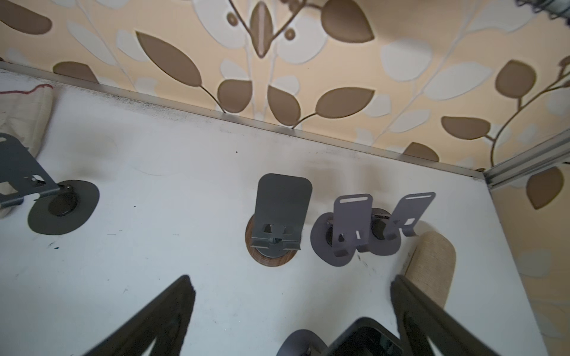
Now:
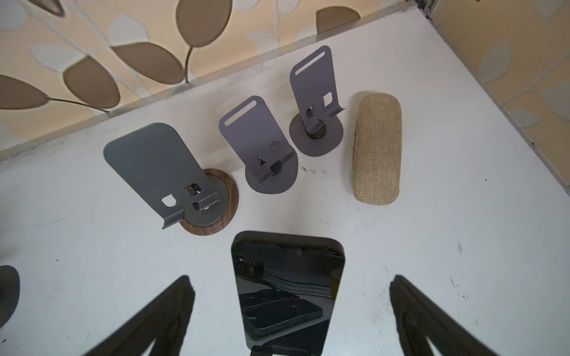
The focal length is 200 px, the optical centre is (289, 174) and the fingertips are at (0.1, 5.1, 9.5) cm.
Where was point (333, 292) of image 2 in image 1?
out of view
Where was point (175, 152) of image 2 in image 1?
[301, 201]
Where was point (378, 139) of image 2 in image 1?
[433, 275]
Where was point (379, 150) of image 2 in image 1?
[431, 285]
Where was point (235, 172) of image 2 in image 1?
[306, 225]
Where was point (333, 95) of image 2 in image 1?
[414, 221]
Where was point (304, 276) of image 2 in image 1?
out of view
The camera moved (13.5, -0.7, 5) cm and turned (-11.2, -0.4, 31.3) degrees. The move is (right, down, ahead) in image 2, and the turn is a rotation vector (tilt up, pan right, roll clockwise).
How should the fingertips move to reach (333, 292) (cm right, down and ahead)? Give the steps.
Match in image 1: out of view, so can't triangulate
Depth ≈ 13.9 cm
Right of the camera ≈ 3.1 cm
Down from the camera ≈ 7.6 cm
Offset = (right, down, depth) − fingertips = (3.1, 7.6, 13.9) − (0.1, 5.1, 9.5) = (3.0, 2.5, 4.4) cm
Would closing now pinch that exact spot? no
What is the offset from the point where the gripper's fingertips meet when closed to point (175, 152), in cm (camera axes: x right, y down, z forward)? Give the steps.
Match in image 1: (301, 201)
Lens distortion: small
With the camera's turn undone = (301, 201) rotated by (11.2, 0.4, -31.3) degrees = (304, 153)
Shift in x = 304 − 175 = 129 px
Pixels from centre = 304 − 289 = 15 px
Depth = (focal length × move right − pixels from centre × move ahead) / shift = (200 × 13.5 − 15 × 5) / 129 = (2700 − 75) / 129 = 2625 / 129 = 20.3 cm
Right of the camera = (x − centre x) × depth / focal length = (175 − 289) × 20.3 / 200 = -11.6 cm
Down from the camera = (y − centre y) × depth / focal length = (152 − 174) × 20.3 / 200 = -2.2 cm
Offset = (right, down, depth) − fingertips = (-11.6, -2.2, 20.3) − (0.1, 5.1, 9.5) = (-11.7, -7.3, 10.8) cm
Would closing now pinch that exact spot? no
